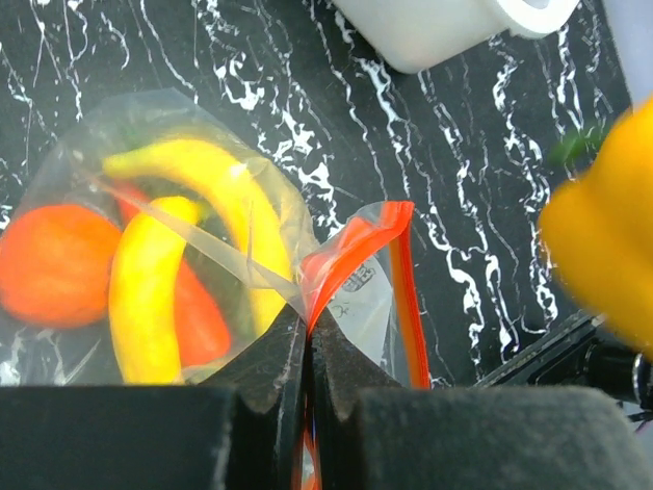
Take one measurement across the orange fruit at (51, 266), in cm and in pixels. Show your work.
Physical size ≈ 7.1 cm
Opposite edges: (41, 326), (63, 204)
Size in the image = √((63 - 41)² + (326 - 204)²) = 124 px
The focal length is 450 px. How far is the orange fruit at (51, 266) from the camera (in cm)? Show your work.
Depth = focal length × physical size / size in the image = 450 × 7.1 / 124 = 25.8 cm
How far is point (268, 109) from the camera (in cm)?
36.3
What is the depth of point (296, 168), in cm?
37.1
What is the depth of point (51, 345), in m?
0.261
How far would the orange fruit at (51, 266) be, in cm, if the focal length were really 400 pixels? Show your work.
Depth = focal length × physical size / size in the image = 400 × 7.1 / 124 = 22.9 cm
